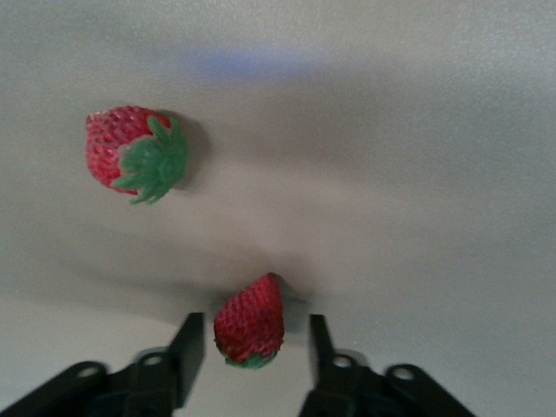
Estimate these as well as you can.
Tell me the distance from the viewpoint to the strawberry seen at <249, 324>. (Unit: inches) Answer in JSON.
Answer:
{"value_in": 5.4}
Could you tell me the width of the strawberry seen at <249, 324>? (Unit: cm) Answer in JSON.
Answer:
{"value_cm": 3.0}
